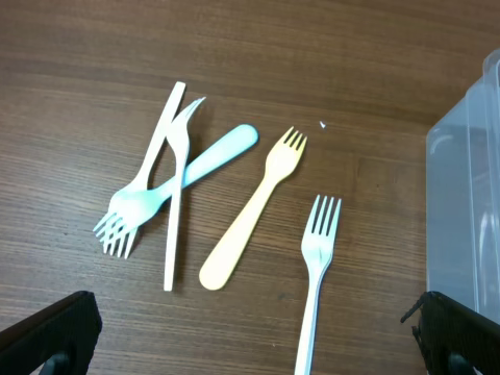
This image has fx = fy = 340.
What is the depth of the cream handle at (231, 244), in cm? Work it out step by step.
Physical size ≈ 10.2 cm
Opposite edges: (206, 288), (269, 181)
Size in the image = √((269 − 206)² + (288 − 181)²) = 124 px
Depth = focal length × physical size / size in the image = 340 × 10.2 / 124 = 28.0 cm
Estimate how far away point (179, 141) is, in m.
0.289
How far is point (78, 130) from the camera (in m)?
0.297
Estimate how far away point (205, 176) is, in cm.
29.3
